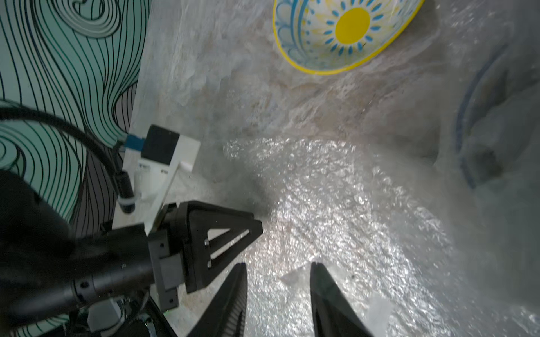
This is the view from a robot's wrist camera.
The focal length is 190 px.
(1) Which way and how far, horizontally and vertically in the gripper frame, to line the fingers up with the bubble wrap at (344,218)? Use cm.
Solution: You'd move 6.9 cm right and 3.9 cm down.
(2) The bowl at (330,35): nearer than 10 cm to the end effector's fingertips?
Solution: No.
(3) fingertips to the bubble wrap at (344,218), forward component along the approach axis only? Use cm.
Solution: 8.6 cm along the approach axis.
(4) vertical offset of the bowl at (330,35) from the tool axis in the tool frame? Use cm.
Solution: The gripper should go 11.4 cm up.
